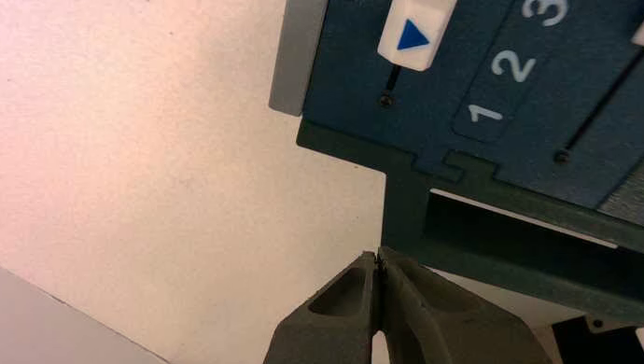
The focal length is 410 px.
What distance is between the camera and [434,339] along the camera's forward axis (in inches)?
2.99

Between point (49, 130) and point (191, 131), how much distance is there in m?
0.094

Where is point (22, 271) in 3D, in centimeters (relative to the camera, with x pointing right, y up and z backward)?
(-26.1, -7.9, -36.7)

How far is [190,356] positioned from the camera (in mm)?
417

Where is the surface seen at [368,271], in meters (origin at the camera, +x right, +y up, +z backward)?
(0.014, -0.026, -0.116)

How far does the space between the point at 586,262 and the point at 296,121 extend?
158 millimetres

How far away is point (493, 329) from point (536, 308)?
0.262m

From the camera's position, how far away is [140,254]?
1.070 feet

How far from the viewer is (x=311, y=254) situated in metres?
0.294

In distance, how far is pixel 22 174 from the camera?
11.46 inches

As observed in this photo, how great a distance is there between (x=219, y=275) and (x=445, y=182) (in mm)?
244

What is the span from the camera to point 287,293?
0.328 metres

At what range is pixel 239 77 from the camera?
219mm

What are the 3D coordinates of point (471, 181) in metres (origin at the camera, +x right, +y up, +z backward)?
(0.049, 0.000, -0.128)

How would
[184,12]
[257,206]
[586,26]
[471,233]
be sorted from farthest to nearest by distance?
1. [257,206]
2. [184,12]
3. [471,233]
4. [586,26]

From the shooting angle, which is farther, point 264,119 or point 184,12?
point 264,119

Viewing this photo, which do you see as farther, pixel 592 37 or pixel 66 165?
pixel 66 165

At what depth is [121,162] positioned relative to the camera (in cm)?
26.9

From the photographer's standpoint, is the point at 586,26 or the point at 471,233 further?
the point at 471,233

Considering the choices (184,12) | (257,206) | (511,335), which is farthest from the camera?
(257,206)

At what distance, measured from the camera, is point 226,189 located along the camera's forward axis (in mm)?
269

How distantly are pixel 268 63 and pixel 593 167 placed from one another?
0.155 m

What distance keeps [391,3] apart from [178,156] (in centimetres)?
19.5
